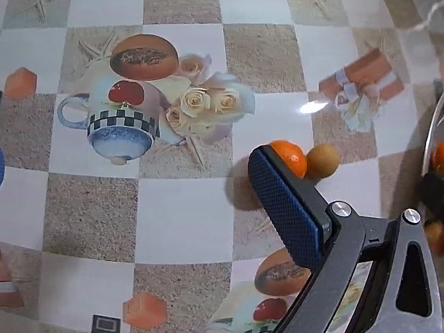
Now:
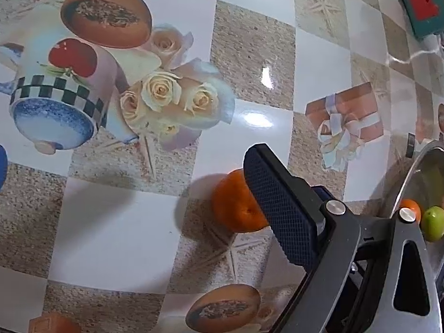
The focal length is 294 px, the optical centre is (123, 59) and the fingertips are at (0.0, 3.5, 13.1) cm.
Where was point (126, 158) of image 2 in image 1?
[179, 156]
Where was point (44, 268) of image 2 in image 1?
[130, 254]
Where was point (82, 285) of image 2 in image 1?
[162, 264]
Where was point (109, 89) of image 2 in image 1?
[156, 109]
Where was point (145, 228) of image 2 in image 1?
[204, 207]
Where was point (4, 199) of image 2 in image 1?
[94, 205]
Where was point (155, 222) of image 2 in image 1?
[211, 201]
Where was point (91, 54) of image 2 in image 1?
[138, 88]
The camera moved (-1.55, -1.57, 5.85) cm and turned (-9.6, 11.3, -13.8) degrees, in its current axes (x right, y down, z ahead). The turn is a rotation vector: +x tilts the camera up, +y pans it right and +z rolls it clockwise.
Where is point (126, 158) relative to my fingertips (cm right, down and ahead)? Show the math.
Same point in image 1: (179, 156)
Lens distortion: small
Without the rotation = (179, 156) rotated by (9.6, -11.3, 13.8) degrees = (102, 106)
Shift in y = 106 - 158 = -52 px
Pixels from centre = 106 - 59 = 47 px
Depth = (focal length * move down - pixels from centre * move ahead) / shift = (294 * (-1.57) - 47 * 5.85) / (-52) = (-461.58 - 274.95) / (-52) = -736.53 / (-52) = 14.2 cm
Right of the camera ~ 0.1 cm
Down from the camera ~ 5.0 cm
Offset = (right, down, depth) - fingertips = (0.1, 5.0, 14.2) - (0.0, 3.5, 13.1) = (0.1, 1.5, 1.1) cm
If I closed now, would that point be between the fingertips? maybe
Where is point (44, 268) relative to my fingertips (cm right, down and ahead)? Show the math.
Same point in image 1: (130, 254)
Lens distortion: too large to triangulate
Estimated depth ~ 12.5 cm
Right of the camera ~ -4.3 cm
Down from the camera ~ 11.3 cm
Offset = (right, down, depth) - fingertips = (-4.3, 11.3, 12.5) - (0.0, 3.5, 13.1) = (-4.3, 7.8, -0.6) cm
If I closed now, would that point be between the fingertips? no
